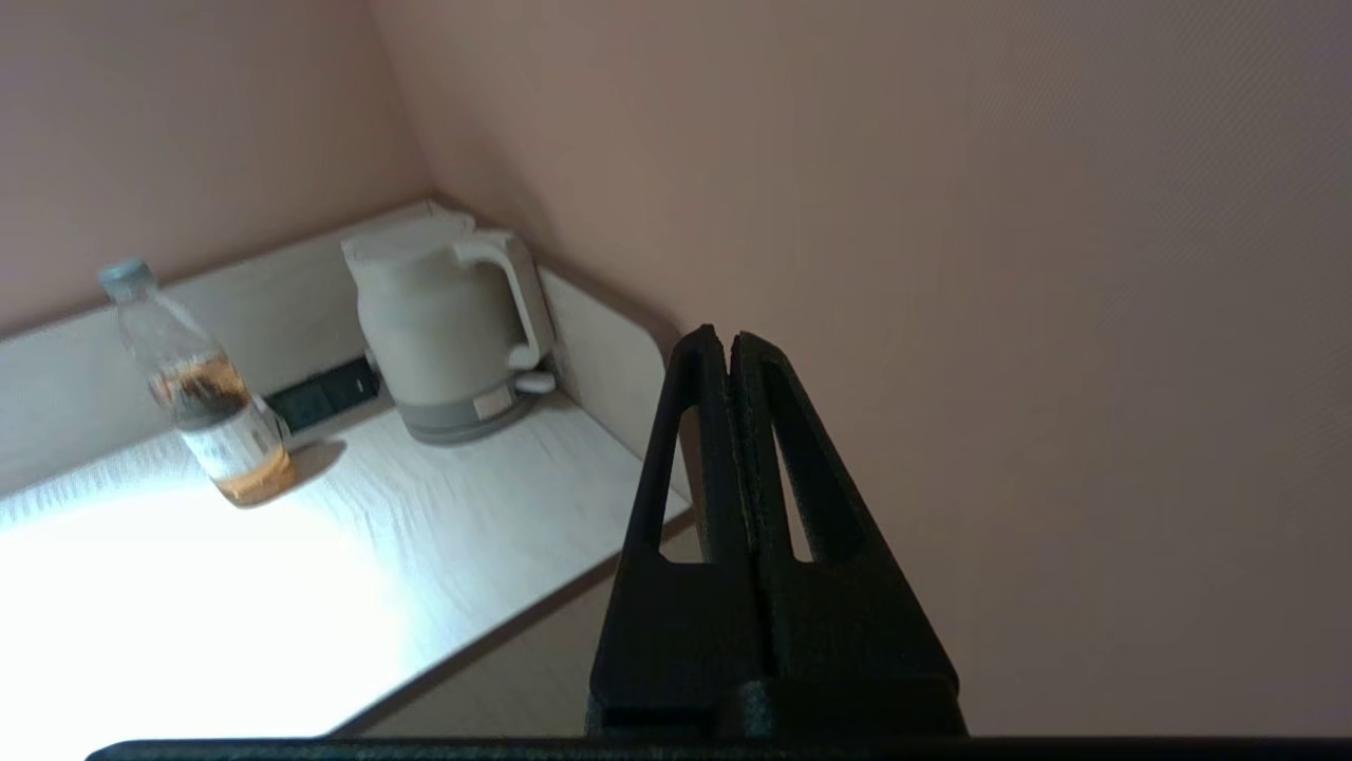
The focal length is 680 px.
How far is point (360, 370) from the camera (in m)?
0.76
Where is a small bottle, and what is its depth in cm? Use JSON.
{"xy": [199, 392], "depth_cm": 56.3}
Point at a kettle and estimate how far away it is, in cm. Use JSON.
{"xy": [457, 329], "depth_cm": 60.1}
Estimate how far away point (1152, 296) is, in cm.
21.3
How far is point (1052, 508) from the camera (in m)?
0.28
